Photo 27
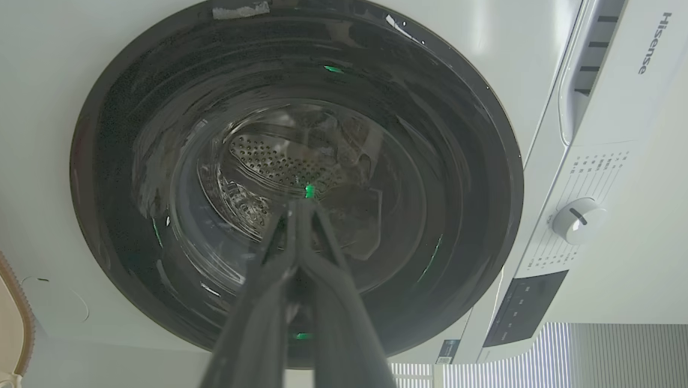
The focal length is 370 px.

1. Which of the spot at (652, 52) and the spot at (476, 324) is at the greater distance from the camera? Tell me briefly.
The spot at (476, 324) is more distant.
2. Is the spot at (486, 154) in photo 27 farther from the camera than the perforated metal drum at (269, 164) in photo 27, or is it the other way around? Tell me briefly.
The perforated metal drum at (269, 164) in photo 27 is the farther one.
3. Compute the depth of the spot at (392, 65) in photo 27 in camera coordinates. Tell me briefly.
331 millimetres or so.
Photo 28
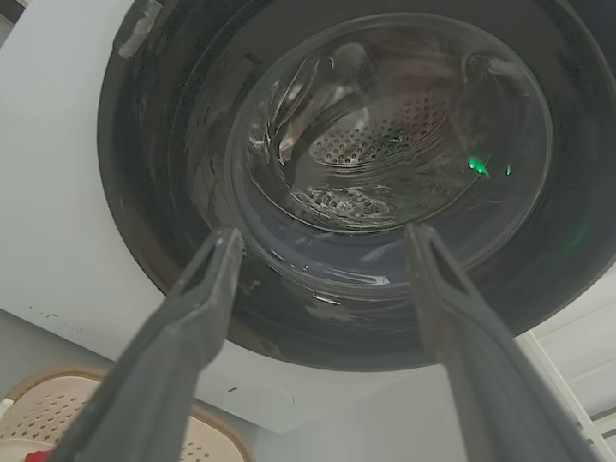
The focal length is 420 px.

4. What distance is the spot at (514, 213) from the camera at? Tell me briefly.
Around 425 millimetres.
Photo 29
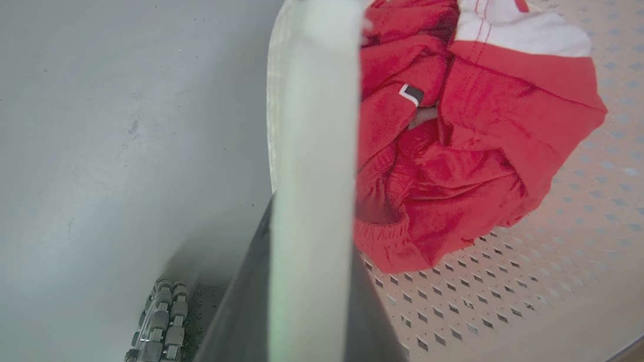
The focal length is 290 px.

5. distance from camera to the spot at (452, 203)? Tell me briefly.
It's roughly 207 millimetres from the lens.
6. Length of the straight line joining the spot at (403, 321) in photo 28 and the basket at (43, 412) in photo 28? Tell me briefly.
Best guess: 407 millimetres.
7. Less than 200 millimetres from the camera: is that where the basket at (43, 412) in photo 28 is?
No.
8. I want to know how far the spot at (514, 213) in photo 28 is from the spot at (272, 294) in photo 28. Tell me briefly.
Straight line: 273 millimetres.
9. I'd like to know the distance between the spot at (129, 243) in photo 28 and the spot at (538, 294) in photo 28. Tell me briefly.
Roughly 433 millimetres in a straight line.
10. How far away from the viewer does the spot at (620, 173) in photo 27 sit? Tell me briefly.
It's about 458 millimetres away.
